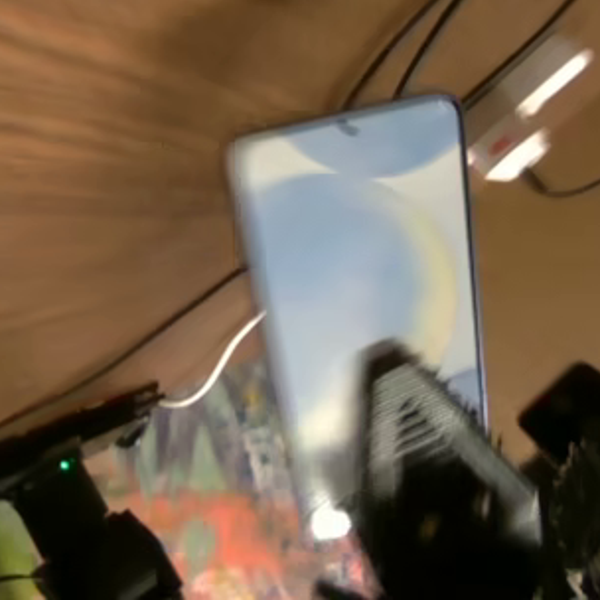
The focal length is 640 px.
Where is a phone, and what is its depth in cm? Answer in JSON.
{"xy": [348, 178], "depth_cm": 19.9}
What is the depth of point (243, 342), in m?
0.787
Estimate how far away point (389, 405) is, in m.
0.216
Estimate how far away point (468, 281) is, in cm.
22.2
